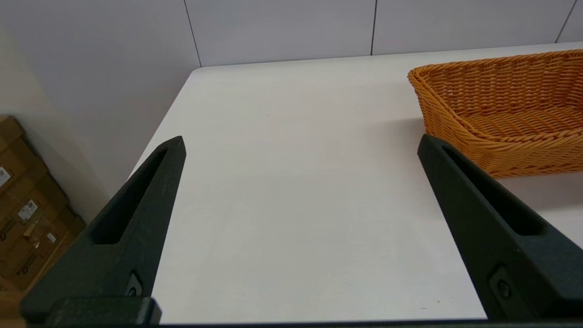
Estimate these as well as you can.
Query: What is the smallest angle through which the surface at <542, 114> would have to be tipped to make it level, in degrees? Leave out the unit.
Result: 3
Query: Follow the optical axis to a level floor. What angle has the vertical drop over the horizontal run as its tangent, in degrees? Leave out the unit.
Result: 42
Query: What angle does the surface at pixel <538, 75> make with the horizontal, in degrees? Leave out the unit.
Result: 70
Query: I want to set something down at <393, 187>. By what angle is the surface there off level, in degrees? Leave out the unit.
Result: 0
